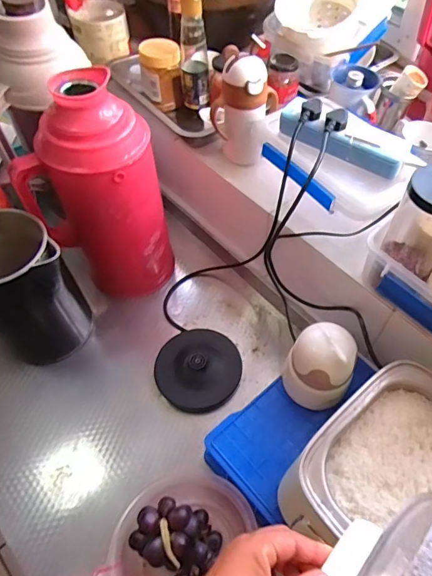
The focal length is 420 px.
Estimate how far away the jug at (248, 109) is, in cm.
67.3
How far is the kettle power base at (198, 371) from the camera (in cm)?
69.3
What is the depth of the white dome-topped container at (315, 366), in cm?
57.5
